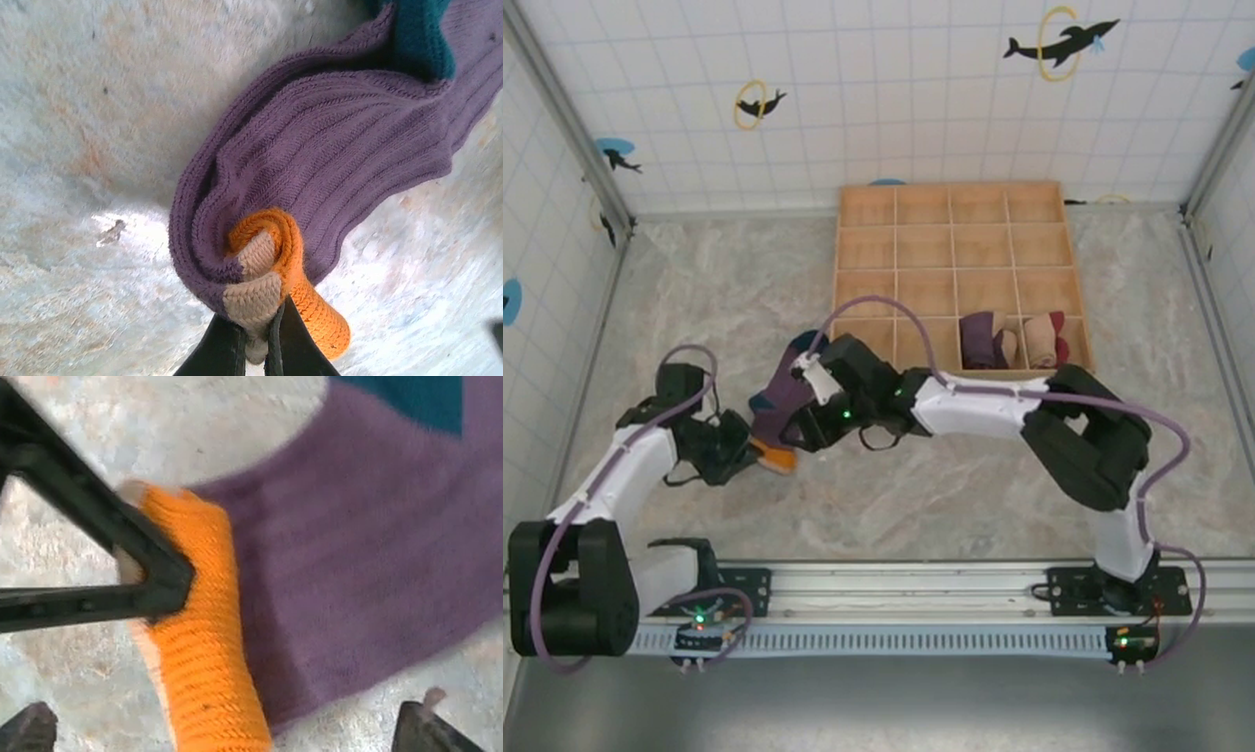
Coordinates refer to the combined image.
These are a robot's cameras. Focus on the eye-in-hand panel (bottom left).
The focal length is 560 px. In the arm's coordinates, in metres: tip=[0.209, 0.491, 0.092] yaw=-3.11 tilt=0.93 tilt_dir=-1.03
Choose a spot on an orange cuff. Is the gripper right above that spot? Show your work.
Orange cuff: at (203, 658)
Spot straight below the gripper: (382, 725)
Error right in the picture: about -0.039 m
Error up in the picture: about 0.018 m
Picture right, in the arm's axes = (cos(yaw), sin(yaw)) = (cos(-3.11), sin(-3.11)) = (-1.000, -0.032)
Picture up, in the arm's axes = (-sin(yaw), cos(yaw)) = (0.032, -1.000)
Move = error right * picture right + error up * picture up = -0.039 * (-1.000, -0.032) + 0.018 * (0.032, -1.000) = (0.040, -0.017) m
Target = tip + move = (0.209, 0.491) + (0.040, -0.017) = (0.249, 0.474) m
Distance to move = sqrt(0.040^2 + (-0.017)^2) = 0.043 m
Lined up (within 0.02 m)? 0.043 >= 0.02, so no
